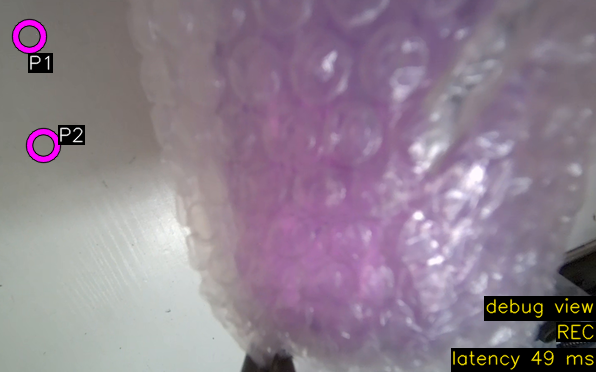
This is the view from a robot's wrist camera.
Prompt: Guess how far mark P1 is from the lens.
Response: It's 100 mm away.

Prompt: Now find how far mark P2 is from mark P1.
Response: 41 mm or so.

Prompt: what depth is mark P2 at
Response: 113 mm.

